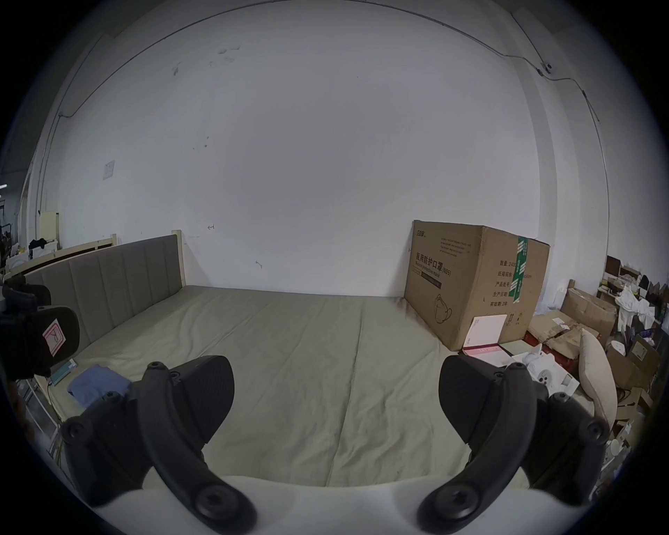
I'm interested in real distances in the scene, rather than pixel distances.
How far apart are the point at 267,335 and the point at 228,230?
733 millimetres

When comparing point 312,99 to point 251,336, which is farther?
point 312,99

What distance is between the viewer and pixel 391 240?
1165 millimetres

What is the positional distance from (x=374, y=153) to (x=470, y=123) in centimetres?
85.0

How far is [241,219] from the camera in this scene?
3.555 feet

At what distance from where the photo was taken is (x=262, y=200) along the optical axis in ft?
3.490

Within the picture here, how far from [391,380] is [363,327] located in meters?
0.327

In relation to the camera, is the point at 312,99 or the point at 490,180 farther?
the point at 490,180

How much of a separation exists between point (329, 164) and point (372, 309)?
2.774ft

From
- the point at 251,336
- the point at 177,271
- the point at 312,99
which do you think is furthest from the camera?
the point at 177,271

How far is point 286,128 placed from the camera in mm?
960

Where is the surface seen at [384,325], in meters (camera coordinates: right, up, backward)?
(0.226, -0.261, -0.859)

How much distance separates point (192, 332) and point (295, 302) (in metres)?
0.546

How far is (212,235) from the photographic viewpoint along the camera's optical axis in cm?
109.2

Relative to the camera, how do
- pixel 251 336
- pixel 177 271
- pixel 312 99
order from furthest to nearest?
pixel 177 271 > pixel 312 99 > pixel 251 336

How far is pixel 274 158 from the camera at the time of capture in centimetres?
100.6

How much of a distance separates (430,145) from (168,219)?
1.826 meters

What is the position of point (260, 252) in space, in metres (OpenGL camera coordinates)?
(-0.444, 0.096, -1.138)

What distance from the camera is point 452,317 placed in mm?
698

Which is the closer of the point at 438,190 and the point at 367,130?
the point at 367,130

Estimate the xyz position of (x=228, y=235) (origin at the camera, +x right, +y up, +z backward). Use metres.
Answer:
(-0.652, 0.199, -1.100)

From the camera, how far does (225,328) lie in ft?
2.348

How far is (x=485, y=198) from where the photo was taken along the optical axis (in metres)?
1.105
